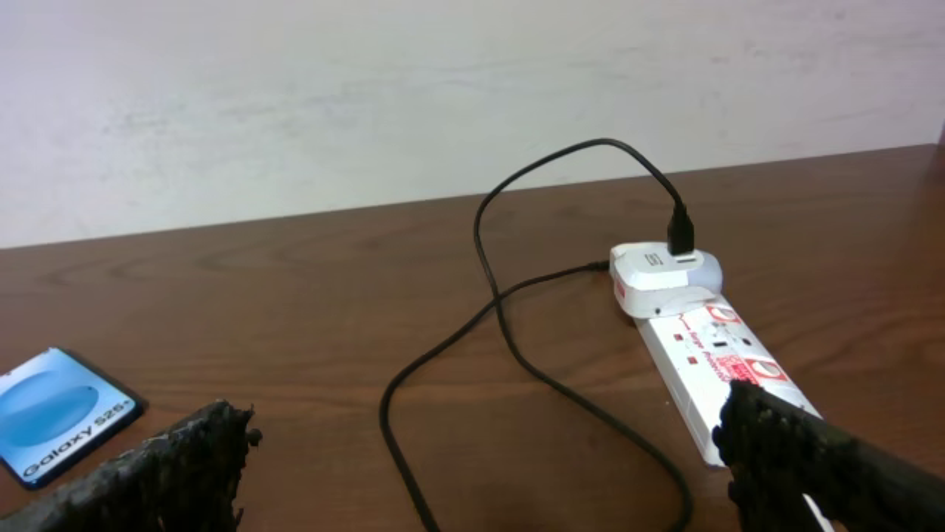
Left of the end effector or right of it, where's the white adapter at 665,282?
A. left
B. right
B.
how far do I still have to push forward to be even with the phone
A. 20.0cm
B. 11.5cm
A.
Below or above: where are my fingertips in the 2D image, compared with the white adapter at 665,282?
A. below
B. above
A.
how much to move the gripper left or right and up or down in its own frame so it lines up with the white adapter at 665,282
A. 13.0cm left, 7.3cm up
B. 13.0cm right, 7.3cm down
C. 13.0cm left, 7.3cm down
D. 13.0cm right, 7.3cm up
B.
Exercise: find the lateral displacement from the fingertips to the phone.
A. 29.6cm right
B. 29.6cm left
B.
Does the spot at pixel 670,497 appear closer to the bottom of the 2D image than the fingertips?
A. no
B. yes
B.
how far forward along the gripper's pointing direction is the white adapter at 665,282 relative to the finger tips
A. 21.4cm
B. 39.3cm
A.
